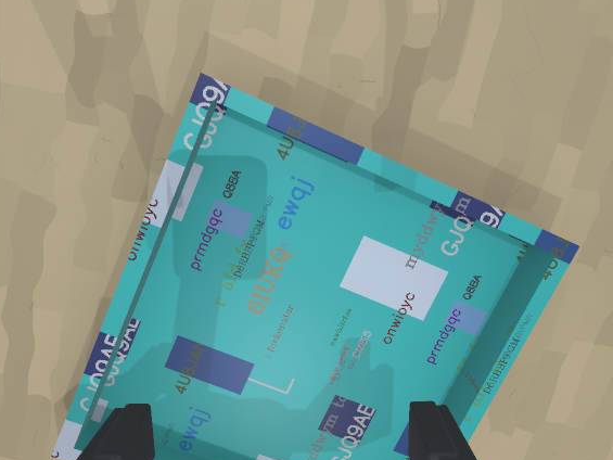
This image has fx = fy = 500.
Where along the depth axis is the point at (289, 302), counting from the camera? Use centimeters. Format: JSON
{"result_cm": 23.2}

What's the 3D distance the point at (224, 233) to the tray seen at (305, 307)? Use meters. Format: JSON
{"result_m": 0.051}

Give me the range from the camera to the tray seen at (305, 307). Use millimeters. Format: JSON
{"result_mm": 233}

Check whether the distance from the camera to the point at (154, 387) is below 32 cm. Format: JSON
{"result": true}

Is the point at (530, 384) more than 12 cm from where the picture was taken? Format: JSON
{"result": true}

